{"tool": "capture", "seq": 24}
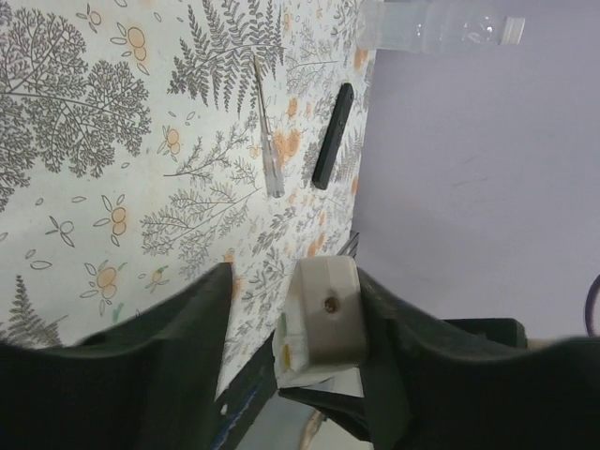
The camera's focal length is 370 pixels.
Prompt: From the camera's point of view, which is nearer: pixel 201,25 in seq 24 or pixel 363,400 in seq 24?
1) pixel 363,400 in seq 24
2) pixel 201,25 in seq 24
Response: 1

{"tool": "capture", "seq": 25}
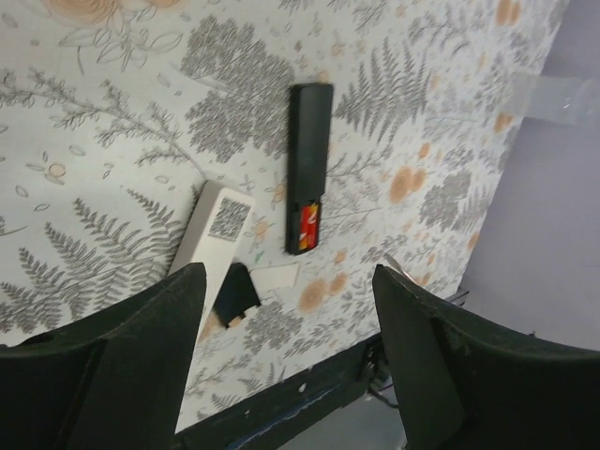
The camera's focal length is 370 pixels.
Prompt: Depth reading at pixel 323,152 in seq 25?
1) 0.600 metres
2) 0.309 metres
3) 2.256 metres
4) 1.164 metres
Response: 2

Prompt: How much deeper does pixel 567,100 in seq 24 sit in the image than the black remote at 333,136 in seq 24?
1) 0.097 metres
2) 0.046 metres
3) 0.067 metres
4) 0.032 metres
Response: 1

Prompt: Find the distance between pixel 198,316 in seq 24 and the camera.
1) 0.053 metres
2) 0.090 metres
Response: 2

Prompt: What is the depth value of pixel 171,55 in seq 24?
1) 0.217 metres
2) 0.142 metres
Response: 1

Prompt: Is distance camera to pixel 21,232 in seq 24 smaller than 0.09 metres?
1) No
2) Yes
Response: 1

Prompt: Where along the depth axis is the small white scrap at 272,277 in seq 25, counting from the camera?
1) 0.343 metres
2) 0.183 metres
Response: 1

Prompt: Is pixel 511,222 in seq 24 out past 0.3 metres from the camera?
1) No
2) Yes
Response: 2

